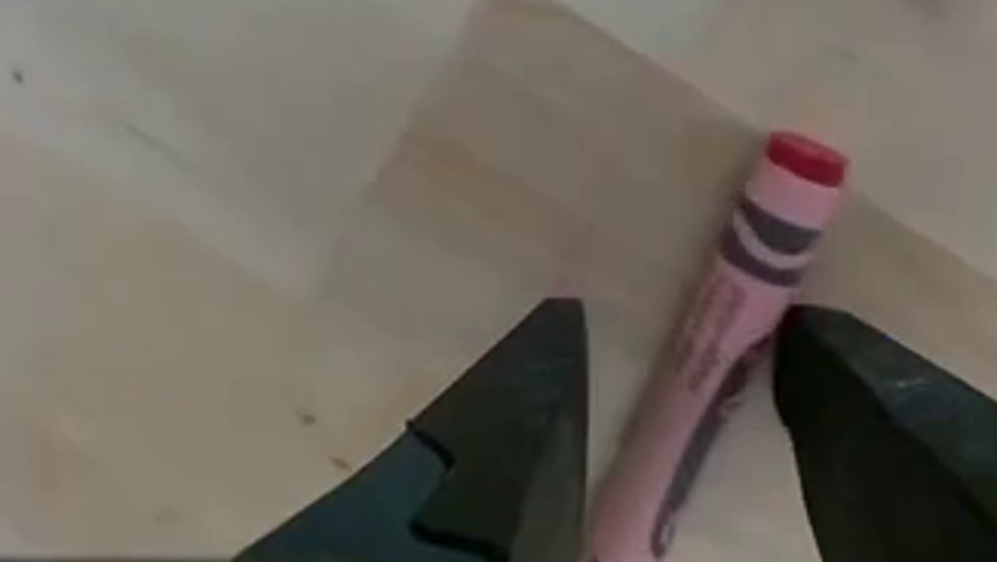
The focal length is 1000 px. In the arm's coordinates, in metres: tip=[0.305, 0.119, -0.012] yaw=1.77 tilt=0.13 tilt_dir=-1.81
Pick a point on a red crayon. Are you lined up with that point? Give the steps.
Red crayon: pixel (697, 406)
Going straight down, the gripper lands at: (713, 355)
Error right in the picture ~ -0.001 m
Error up in the picture ~ -0.005 m
Picture right, in the arm's axes = (cos(yaw), sin(yaw)) = (cos(1.77), sin(1.77)) = (-0.198, 0.980)
Picture up, in the arm's axes = (-sin(yaw), cos(yaw)) = (-0.980, -0.198)
Move = error right * picture right + error up * picture up = -0.001 * (-0.198, 0.980) + (-0.005) * (-0.980, -0.198) = (0.005, 0.000) m
Target = tip + move = (0.305, 0.119) + (0.005, 0.000) = (0.310, 0.119) m
Length of the move = sqrt(0.005**2 + 0.000**2) = 0.005 m
Lined up (within 0.02 m)? 0.005 < 0.02, so yes
